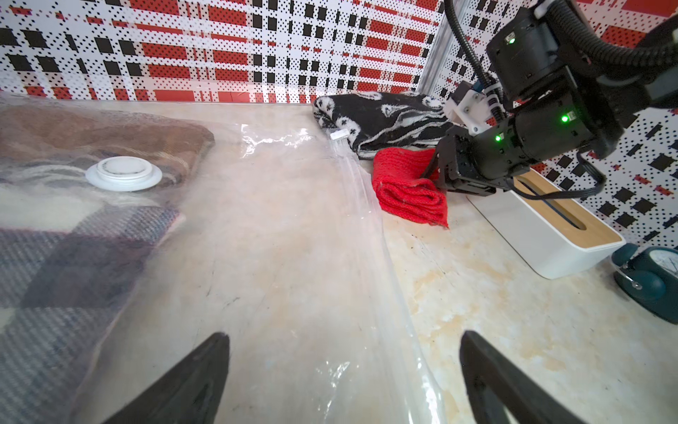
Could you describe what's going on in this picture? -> A black robot arm with small green lights is reaching for a folded red knitted cloth on a pale, marbled tabletop. A large clear plastic bag with fabric inside lies across the table, and a patterned black and white cloth sits at the back. Behind it all are perforated panels with a red, black and white pattern.
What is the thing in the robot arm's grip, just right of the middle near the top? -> A folded red knitted cloth
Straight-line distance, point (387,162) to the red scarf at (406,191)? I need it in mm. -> ~62 mm.
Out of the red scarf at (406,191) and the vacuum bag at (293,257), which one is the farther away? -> The red scarf.
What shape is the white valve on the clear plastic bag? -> It is round, like a flat disc.
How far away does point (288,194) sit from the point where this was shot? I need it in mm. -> ~340 mm.
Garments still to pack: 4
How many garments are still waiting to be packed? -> There are 4 garments still to pack.
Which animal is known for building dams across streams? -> Beavers are known for building dams across streams.
